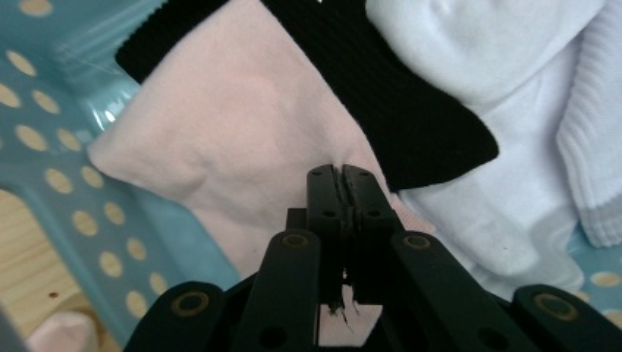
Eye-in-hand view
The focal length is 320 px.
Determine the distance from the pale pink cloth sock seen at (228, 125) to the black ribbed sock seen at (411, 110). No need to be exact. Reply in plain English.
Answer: The pale pink cloth sock seen at (228, 125) and the black ribbed sock seen at (411, 110) are 67 mm apart.
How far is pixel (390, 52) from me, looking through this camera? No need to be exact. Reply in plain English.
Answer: The distance between the lens and pixel (390, 52) is 119 mm.
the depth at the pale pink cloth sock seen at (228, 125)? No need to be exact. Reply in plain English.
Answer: The estimated depth of the pale pink cloth sock seen at (228, 125) from the camera is 116 mm.
